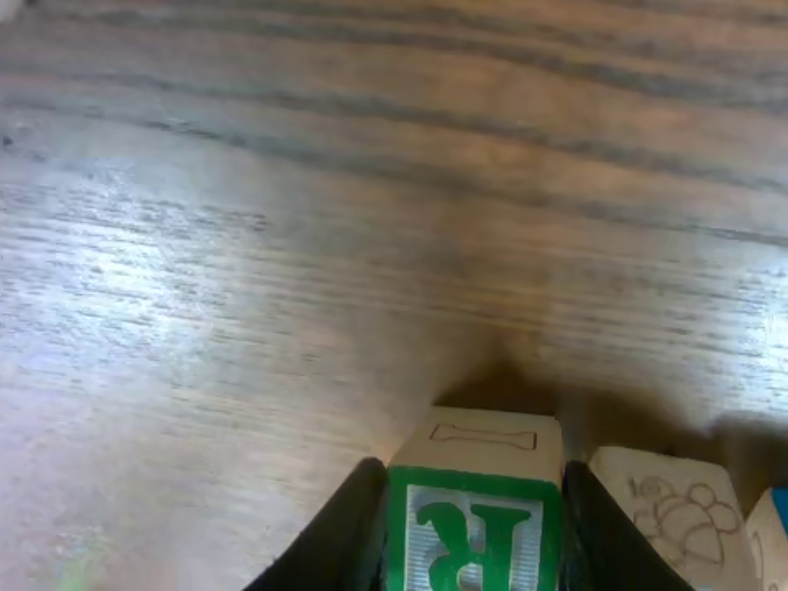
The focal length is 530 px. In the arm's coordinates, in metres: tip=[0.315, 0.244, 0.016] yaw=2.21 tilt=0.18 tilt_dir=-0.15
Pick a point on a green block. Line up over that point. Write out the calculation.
Green block: pixel (475, 539)
Where the gripper would land: (470, 489)
Error right in the picture ≈ 0.002 m
Error up in the picture ≈ 0.003 m
Picture right, in the arm's axes = (cos(yaw), sin(yaw)) = (cos(2.21), sin(2.21)) = (-0.597, 0.803)
Picture up, in the arm's axes = (-sin(yaw), cos(yaw)) = (-0.803, -0.597)
Move = error right · picture right + error up · picture up = 0.002 · (-0.597, 0.803) + 0.003 · (-0.803, -0.597) = (-0.004, 0.000) m
Goal = tip + move = (0.315, 0.244) + (-0.004, 0.000) = (0.311, 0.244) m
Distance to move = √((-0.004)² + 0.000²) = 0.004 m
Lined up to begin with (within 0.02 m)? 0.004 < 0.02, so yes
